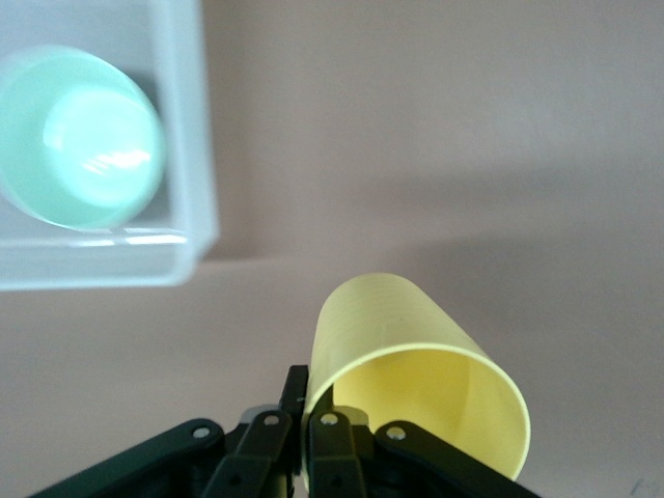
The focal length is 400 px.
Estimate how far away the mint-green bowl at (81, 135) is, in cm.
29.4
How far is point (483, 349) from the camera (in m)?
0.36
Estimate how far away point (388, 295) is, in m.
0.17
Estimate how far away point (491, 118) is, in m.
0.32
